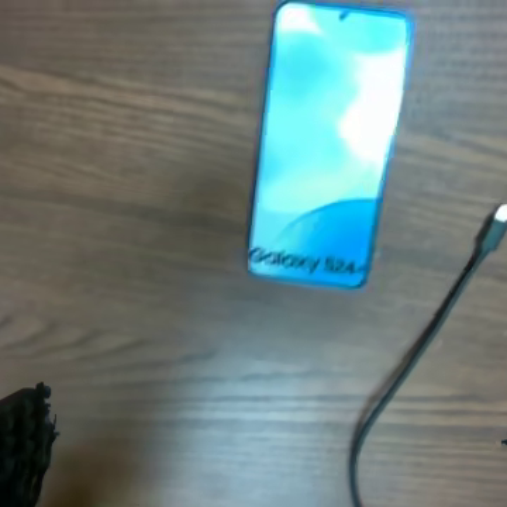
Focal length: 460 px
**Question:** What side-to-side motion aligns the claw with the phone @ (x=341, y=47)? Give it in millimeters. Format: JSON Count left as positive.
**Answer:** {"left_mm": -39}

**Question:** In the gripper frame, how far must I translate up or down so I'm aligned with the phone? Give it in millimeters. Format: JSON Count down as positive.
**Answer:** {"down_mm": -64}

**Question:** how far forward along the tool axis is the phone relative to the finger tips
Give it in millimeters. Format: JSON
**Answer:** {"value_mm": 204}

